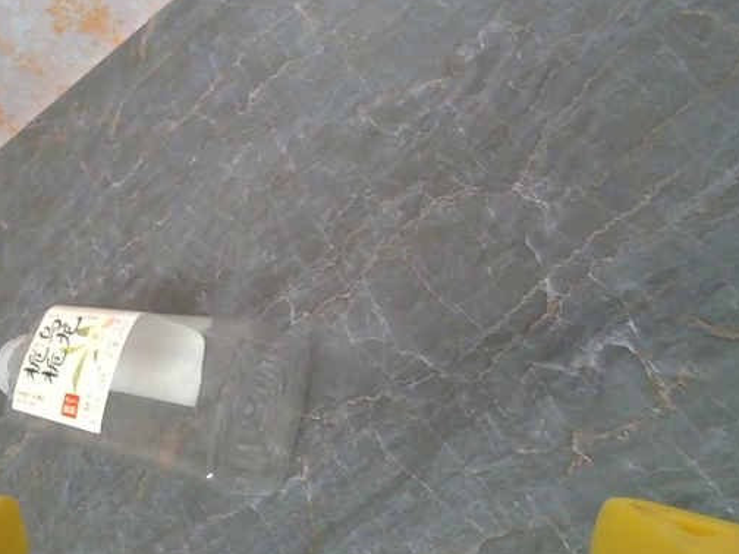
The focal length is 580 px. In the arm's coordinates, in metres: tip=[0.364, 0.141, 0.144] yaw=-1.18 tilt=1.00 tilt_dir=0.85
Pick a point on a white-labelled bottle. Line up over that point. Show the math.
White-labelled bottle: pixel (147, 387)
Where the gripper would land: (527, 536)
Gap right in the image ≈ -0.132 m
Gap up in the image ≈ 0.060 m
Image right, in the arm's axes = (cos(yaw), sin(yaw)) = (cos(-1.18), sin(-1.18)) = (0.381, -0.925)
Image up, in the arm's axes = (-sin(yaw), cos(yaw)) = (0.925, 0.381)
Move = gap right · image right + gap up · image up = -0.132 · (0.381, -0.925) + 0.060 · (0.925, 0.381) = (0.005, 0.145) m
New position = tip + move = (0.364, 0.141) + (0.005, 0.145) = (0.369, 0.286) m
Length of the move = √(0.005² + 0.145²) = 0.145 m
Lined up before the move (within 0.02 m)? 0.145 ≥ 0.02, so no
